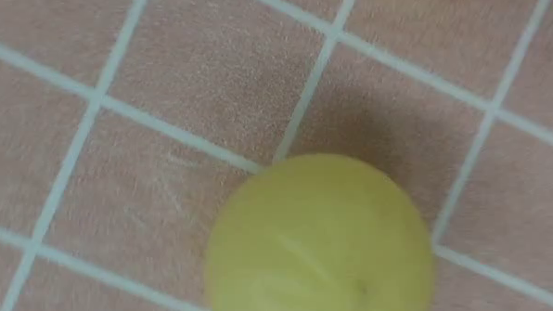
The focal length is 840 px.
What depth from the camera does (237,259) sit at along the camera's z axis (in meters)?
0.185

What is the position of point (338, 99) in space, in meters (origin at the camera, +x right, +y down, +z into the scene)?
(0.016, -0.014, 0.221)

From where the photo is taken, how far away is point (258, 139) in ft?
0.707

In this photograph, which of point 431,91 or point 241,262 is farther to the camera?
point 431,91

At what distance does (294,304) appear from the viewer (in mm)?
182

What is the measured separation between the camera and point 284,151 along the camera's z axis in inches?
8.56

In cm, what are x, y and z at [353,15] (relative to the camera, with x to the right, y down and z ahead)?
(1.9, -3.6, 22.2)

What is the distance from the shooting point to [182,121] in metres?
0.210

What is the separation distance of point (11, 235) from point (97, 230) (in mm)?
21

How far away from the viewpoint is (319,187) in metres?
0.187

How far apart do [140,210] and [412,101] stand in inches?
3.02

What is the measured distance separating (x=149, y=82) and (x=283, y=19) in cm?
3.8

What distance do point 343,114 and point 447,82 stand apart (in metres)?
0.030

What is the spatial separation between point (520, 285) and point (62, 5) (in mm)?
143

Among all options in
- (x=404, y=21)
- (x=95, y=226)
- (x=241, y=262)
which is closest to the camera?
(x=241, y=262)

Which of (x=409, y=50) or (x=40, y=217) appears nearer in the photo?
(x=40, y=217)

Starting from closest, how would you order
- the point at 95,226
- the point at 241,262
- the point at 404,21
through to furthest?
1. the point at 241,262
2. the point at 95,226
3. the point at 404,21

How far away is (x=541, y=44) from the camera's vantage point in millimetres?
236

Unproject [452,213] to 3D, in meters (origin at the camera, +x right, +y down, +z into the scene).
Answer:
(0.047, 0.016, 0.230)

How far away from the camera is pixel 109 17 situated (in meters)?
0.205

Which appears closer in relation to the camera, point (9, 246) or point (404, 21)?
point (9, 246)

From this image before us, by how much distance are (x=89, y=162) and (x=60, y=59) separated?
26 mm

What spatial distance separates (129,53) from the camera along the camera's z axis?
20.6 cm
